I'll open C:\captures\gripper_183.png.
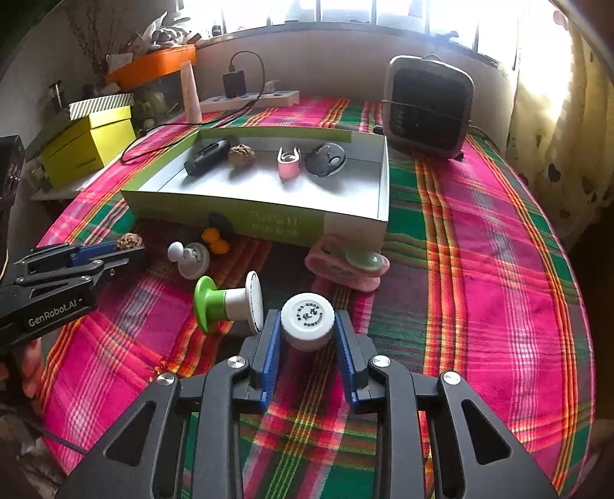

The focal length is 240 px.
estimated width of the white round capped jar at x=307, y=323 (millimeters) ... 26
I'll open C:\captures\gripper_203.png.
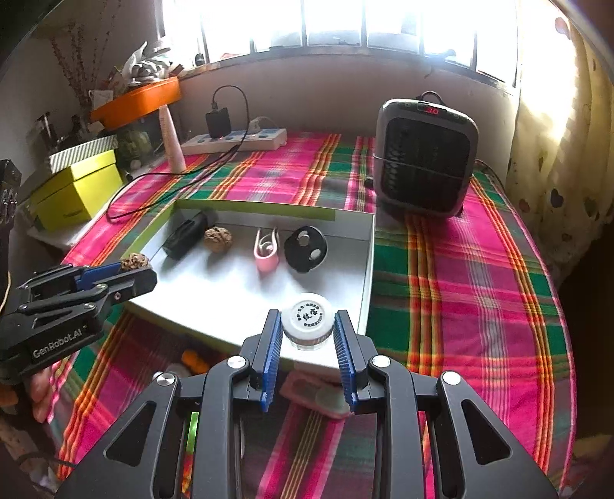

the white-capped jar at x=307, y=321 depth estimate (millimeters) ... 112
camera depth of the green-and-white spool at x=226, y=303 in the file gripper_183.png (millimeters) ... 112
